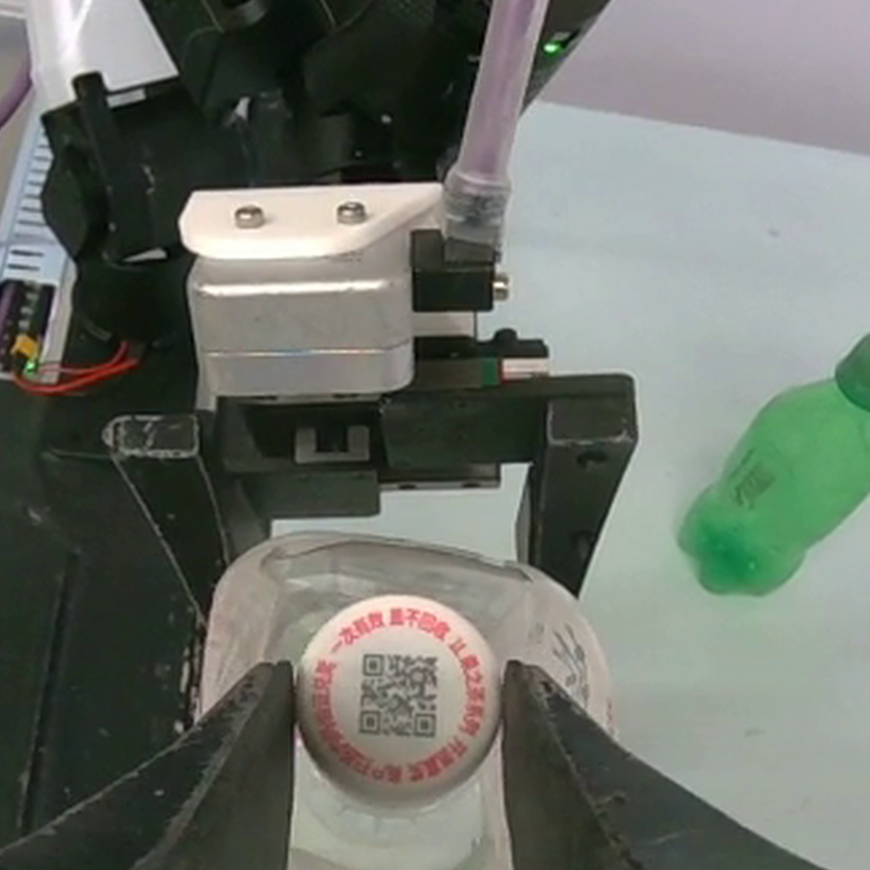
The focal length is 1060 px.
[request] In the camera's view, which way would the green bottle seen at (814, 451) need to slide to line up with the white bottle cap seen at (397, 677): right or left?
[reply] left
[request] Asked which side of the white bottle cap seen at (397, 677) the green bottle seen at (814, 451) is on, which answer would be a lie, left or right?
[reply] left
